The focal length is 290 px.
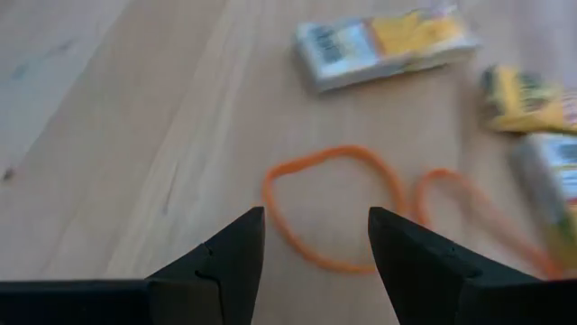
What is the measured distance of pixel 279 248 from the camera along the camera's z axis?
0.390 ft

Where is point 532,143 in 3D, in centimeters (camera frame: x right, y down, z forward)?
(11.7, -1.1, 14.0)

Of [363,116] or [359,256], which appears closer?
[359,256]

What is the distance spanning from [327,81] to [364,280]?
3.53 inches

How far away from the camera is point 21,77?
0.130 m

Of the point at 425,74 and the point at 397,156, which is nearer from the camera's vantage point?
the point at 397,156

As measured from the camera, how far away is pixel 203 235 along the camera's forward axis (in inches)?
4.58

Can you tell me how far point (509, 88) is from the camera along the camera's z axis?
152 millimetres

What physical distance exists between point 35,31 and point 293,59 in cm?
12.8

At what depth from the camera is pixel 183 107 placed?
0.454 ft

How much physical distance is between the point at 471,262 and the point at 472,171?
104 millimetres

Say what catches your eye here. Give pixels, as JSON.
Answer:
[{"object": "orange rubber band", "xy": [334, 207]}]

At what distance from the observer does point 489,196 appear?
0.480 feet

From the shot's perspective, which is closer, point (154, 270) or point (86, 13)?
point (154, 270)

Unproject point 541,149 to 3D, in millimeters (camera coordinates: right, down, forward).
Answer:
(120, -8, 138)

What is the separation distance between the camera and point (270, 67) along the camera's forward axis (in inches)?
6.19

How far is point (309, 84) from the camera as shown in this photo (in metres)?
0.157

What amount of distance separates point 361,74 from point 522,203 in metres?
0.103
